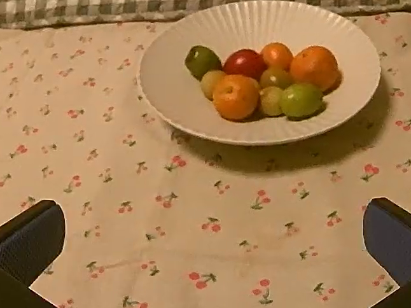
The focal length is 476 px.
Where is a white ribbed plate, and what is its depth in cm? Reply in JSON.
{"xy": [355, 58], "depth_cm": 40.9}
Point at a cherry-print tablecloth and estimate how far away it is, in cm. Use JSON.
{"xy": [100, 172], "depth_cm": 37.0}
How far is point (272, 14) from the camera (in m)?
0.479
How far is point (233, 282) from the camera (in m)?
0.284
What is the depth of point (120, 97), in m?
0.441
